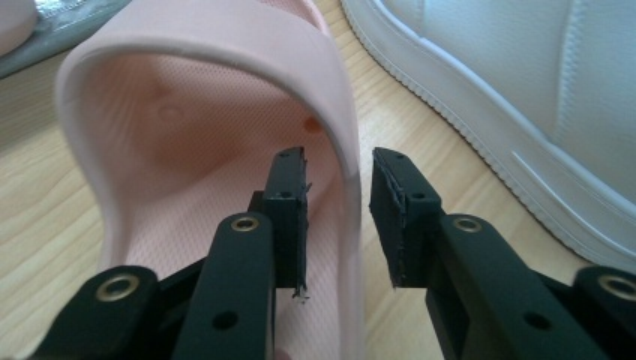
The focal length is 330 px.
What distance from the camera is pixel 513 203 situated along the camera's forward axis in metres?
0.167

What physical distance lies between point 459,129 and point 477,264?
0.135 meters

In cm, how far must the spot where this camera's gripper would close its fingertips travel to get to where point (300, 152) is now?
1.1

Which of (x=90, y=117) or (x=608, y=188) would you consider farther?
(x=608, y=188)

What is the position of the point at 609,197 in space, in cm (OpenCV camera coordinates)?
(11.8, 0.7, 13.1)

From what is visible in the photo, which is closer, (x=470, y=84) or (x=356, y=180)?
(x=356, y=180)

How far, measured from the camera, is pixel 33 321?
120mm

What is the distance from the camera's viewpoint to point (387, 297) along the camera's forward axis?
0.138 meters

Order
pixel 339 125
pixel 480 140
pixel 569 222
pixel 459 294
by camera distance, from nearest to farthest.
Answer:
pixel 459 294 < pixel 339 125 < pixel 569 222 < pixel 480 140

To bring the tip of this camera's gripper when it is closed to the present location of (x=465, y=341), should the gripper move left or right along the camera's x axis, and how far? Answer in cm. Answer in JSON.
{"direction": "right", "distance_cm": 2.3}

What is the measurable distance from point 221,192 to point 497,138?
0.137 metres

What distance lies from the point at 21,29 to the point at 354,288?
19.9 cm

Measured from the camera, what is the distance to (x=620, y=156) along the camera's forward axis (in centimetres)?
12.2

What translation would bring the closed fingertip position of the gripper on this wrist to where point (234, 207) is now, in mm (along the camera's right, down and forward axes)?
(-41, 17, 35)

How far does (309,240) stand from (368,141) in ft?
0.220

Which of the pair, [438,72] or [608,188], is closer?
[608,188]

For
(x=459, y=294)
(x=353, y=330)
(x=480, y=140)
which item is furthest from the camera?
(x=480, y=140)

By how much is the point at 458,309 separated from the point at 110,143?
112mm

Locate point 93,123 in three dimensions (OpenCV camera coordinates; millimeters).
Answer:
(-67, -17, 97)

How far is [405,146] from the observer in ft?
0.578

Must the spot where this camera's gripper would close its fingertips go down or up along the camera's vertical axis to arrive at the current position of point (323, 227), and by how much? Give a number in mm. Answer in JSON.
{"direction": "down", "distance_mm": 25}

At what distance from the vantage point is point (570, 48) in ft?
0.403

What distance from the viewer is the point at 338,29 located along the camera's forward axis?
21.4 cm

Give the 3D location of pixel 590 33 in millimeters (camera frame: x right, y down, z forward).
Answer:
(99, -53, 118)

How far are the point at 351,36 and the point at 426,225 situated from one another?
0.169 metres

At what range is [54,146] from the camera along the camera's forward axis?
15.3 centimetres

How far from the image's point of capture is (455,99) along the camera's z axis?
17.3 centimetres
